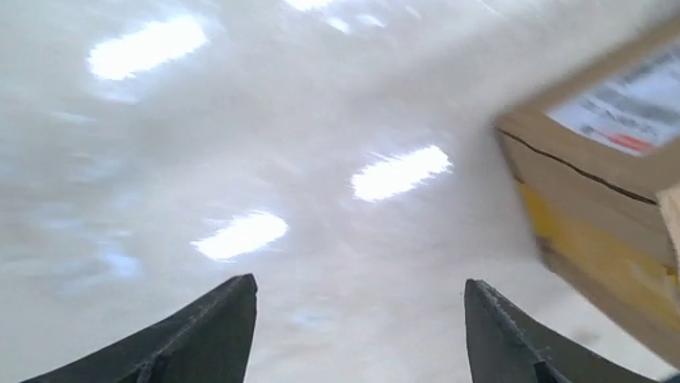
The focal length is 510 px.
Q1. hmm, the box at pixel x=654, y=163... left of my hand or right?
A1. right

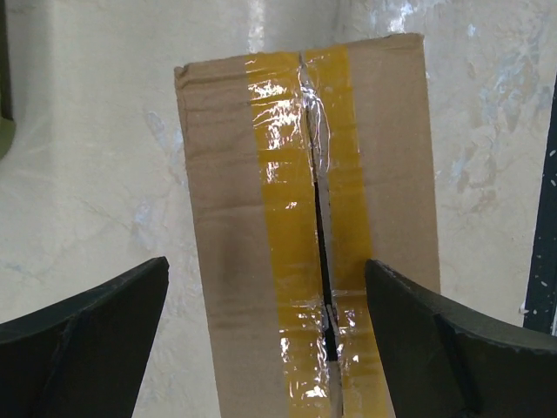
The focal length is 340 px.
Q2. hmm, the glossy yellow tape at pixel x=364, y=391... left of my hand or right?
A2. right

